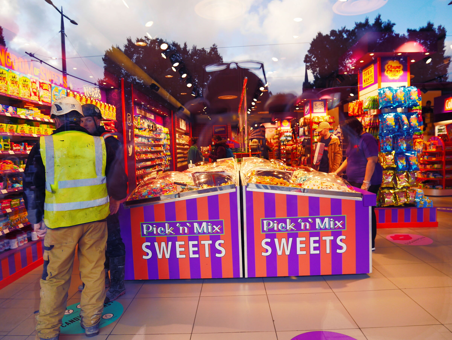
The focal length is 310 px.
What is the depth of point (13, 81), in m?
3.586
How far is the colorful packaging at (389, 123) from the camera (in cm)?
476.3
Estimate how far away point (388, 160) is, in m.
4.876
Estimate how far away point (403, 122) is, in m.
4.732
